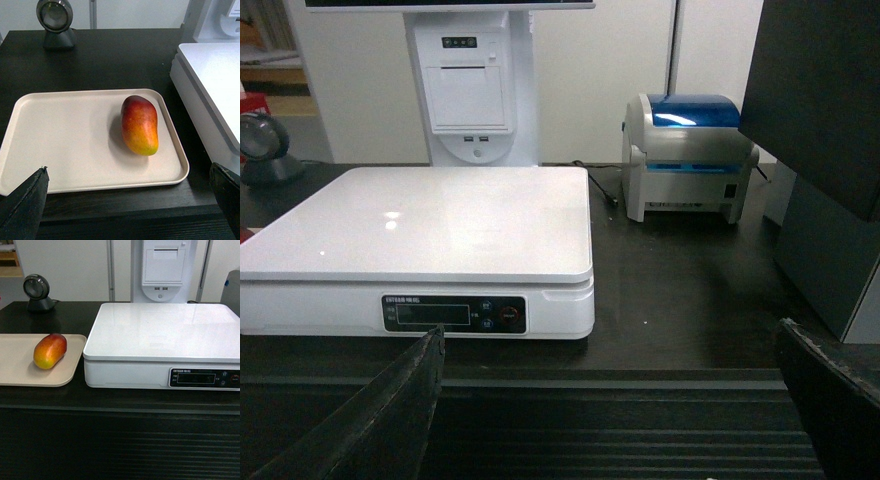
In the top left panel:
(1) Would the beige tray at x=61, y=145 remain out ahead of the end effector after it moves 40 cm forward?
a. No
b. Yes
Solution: a
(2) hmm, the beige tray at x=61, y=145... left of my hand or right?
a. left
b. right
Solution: a
